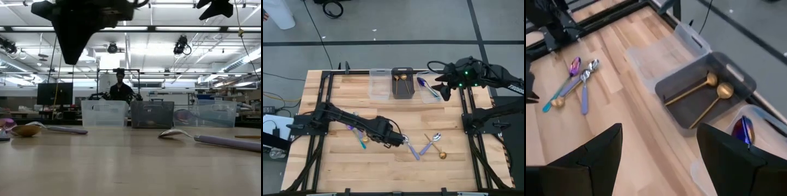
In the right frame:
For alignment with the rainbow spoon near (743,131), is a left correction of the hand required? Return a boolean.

False

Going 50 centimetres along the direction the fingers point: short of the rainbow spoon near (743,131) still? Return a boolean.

False

